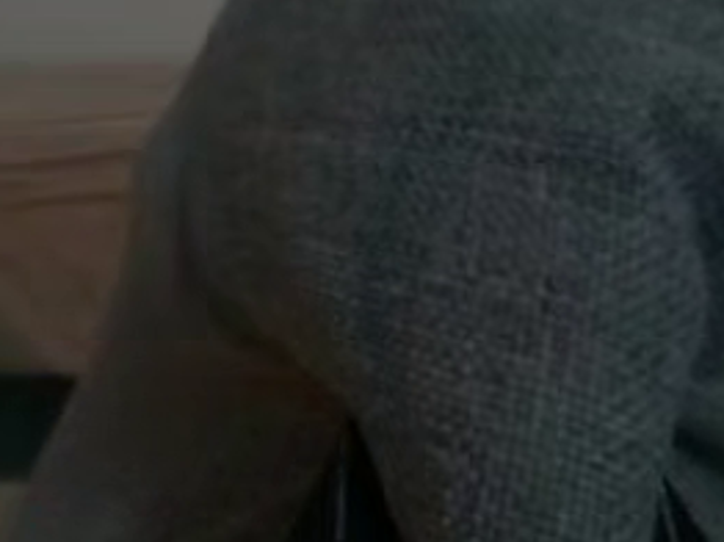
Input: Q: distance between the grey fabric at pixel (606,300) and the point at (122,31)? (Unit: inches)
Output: 16.9 inches.
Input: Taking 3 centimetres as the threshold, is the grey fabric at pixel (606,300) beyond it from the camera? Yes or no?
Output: Yes.
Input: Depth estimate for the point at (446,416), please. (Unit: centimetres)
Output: 7.3 centimetres.
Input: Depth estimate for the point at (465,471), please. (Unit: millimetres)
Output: 71 millimetres.
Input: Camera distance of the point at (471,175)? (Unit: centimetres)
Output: 8.0 centimetres.
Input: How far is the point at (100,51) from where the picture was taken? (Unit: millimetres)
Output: 467 millimetres.
